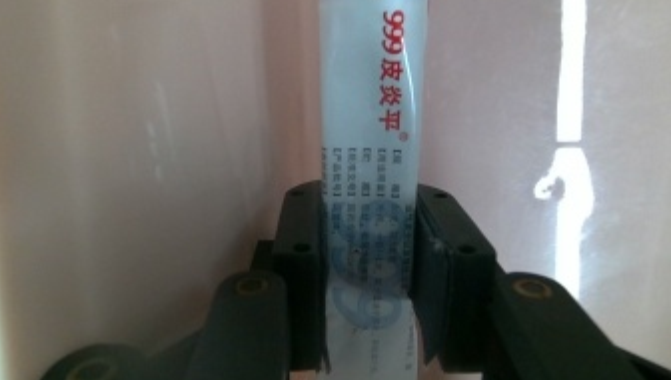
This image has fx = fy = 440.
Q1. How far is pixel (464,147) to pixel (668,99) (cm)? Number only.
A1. 6.3

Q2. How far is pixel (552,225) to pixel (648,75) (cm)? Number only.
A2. 5.5

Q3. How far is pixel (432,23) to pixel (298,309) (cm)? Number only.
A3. 11.8

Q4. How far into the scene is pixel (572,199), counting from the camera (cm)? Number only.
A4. 14.8

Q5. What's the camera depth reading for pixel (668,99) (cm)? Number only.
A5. 13.8

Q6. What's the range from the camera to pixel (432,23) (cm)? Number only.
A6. 15.4

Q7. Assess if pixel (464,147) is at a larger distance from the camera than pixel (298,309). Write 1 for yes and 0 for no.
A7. 1

